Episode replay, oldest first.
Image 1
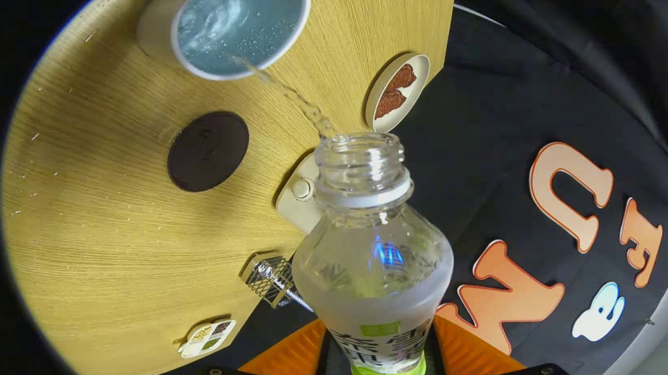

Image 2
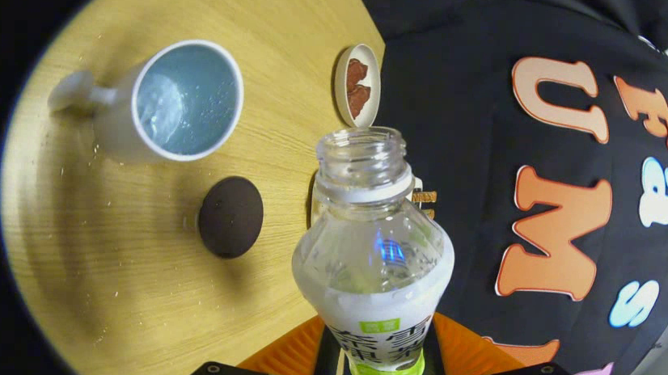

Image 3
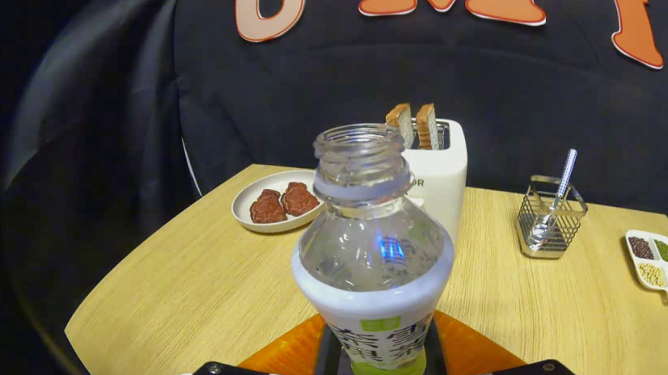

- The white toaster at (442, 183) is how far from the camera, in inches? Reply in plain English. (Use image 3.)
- Maybe 9.2 in.
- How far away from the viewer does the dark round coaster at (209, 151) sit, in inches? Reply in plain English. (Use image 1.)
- Looks like 10.6 in.
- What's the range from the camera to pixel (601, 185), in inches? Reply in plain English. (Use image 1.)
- It's 18.2 in away.
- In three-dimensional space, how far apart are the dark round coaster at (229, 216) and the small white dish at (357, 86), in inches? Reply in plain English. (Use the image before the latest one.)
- 15.7 in or so.
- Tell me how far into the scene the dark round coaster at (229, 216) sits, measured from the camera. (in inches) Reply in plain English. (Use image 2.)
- I'd estimate 11.6 in.
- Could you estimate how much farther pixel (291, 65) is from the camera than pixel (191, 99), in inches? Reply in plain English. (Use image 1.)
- Just about 2.5 in.
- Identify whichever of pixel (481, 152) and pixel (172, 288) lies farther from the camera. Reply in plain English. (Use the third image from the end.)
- Looks like pixel (481, 152).
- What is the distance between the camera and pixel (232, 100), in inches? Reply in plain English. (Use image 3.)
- Estimated at 27.1 in.
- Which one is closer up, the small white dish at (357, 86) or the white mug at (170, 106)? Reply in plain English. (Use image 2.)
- I'd say the white mug.
